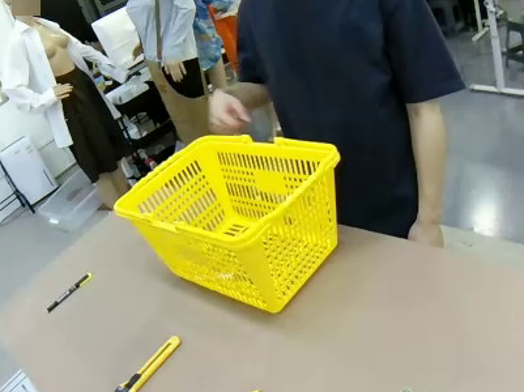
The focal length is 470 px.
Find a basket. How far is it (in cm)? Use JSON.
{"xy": [234, 212], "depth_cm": 99.7}
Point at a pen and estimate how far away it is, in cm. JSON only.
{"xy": [86, 277], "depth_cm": 104.3}
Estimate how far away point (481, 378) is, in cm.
55.7
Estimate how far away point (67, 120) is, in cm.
222.2
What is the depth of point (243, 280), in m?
0.723
